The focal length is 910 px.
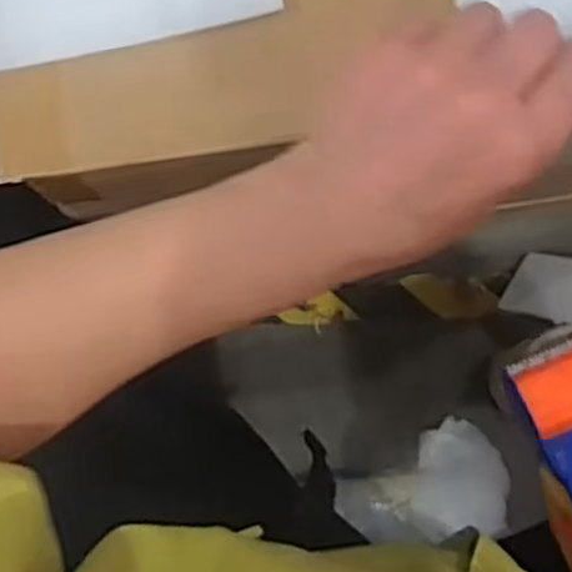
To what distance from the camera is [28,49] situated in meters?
0.40

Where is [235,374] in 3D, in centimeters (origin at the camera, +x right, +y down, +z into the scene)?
(-5.0, 8.6, 91.6)

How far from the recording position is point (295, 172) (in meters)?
0.30

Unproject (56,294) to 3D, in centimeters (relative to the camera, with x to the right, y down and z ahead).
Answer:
(-7.4, 0.2, 29.4)

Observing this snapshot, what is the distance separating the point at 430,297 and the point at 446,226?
639mm

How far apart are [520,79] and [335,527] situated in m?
0.34

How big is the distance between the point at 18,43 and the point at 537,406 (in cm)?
28.6

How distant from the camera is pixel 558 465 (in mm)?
410

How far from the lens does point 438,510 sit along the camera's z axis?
0.63 m

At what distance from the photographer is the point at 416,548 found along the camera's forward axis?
40.3cm

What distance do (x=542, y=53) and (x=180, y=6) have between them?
17.1cm

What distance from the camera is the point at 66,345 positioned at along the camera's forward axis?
0.30 m

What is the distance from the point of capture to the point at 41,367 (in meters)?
0.30

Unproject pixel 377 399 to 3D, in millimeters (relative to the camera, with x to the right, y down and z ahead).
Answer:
(92, 112, 929)

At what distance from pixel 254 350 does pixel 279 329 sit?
33 millimetres

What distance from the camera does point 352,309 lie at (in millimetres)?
939

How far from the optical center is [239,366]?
0.92 metres
